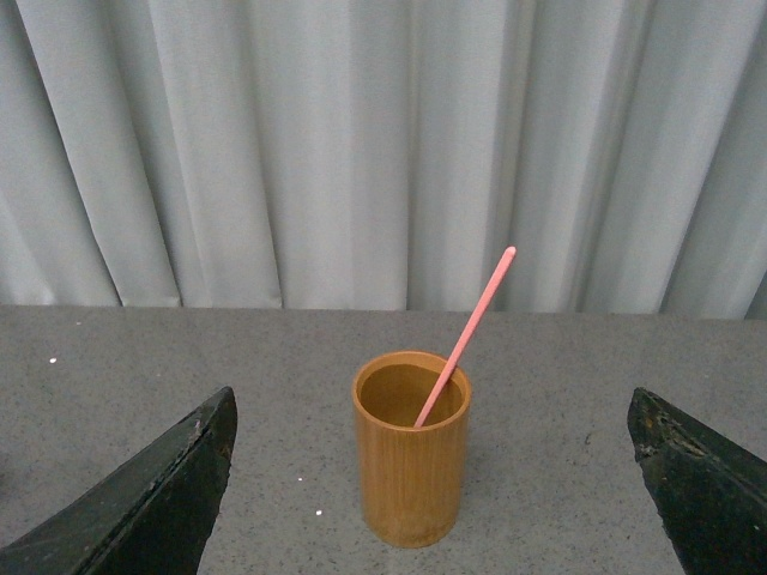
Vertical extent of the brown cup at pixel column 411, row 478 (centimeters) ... 12.7
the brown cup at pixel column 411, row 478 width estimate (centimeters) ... 7.5
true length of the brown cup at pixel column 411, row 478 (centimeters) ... 14.8
